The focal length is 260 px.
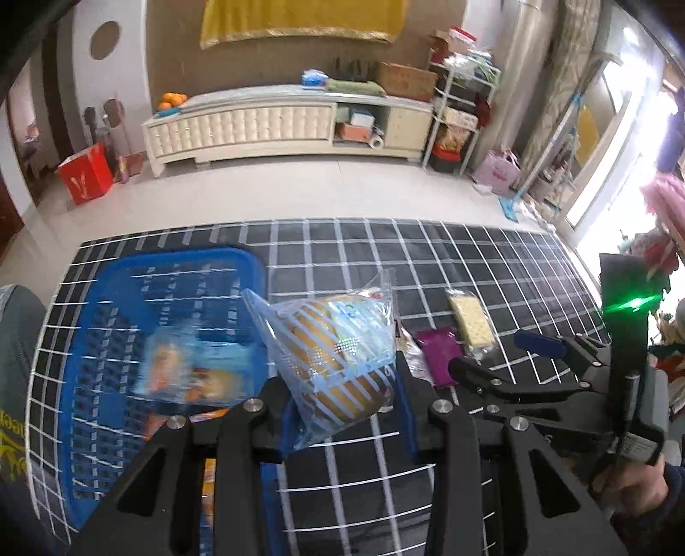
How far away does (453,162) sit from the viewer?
4.877 ft

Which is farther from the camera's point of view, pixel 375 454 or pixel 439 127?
pixel 439 127

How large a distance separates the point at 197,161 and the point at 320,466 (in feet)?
5.363

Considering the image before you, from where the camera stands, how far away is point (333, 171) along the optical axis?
1.364 metres

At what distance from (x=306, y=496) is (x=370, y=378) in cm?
19.6

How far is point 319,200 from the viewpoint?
1.190 metres

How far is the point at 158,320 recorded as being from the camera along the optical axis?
0.237 meters

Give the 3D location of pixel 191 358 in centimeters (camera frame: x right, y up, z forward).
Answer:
(-14.6, -6.7, 21.1)

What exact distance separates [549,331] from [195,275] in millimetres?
511

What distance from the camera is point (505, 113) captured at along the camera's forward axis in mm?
1187

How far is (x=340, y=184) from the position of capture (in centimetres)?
129.7

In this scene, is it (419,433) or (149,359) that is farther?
(149,359)

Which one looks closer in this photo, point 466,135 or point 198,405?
point 198,405

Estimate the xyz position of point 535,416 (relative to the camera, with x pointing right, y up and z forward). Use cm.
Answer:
(9.7, -6.6, 9.7)

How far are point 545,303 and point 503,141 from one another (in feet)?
5.172

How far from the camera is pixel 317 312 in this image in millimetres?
112

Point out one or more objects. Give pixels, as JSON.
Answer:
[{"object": "clear blue-striped bread bag", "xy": [338, 355]}, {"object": "blue basket", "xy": [107, 300]}]

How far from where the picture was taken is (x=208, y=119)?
42.14 inches
